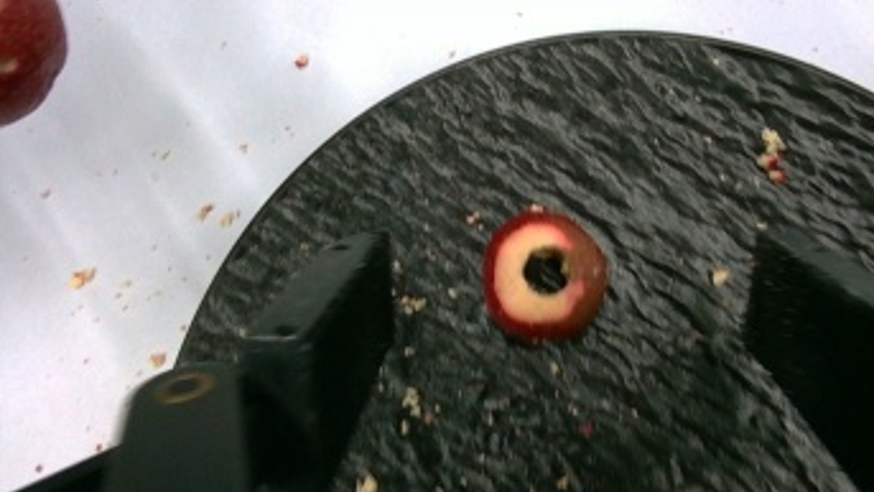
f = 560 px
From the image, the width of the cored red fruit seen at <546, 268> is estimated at 2.6 centimetres.
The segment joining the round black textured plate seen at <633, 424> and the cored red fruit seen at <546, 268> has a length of 4.3 centimetres.
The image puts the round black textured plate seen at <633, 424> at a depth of 12.9 centimetres.
